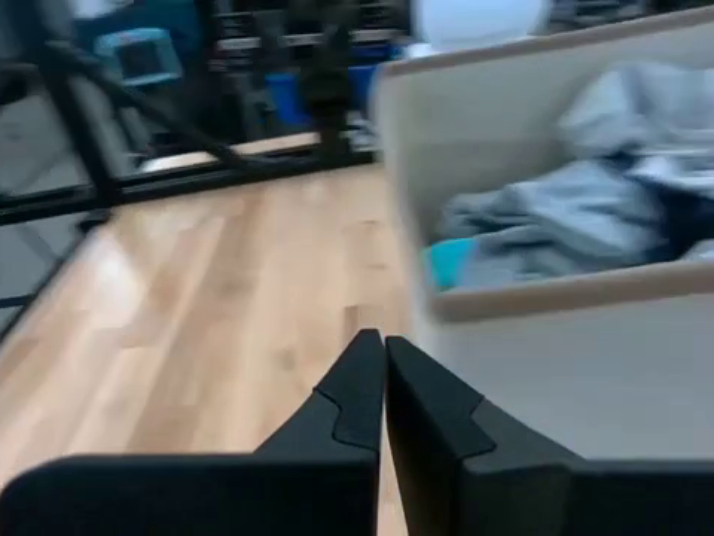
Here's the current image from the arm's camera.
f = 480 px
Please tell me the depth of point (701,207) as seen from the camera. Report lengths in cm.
25 centimetres
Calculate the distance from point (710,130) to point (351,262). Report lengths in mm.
326 millimetres
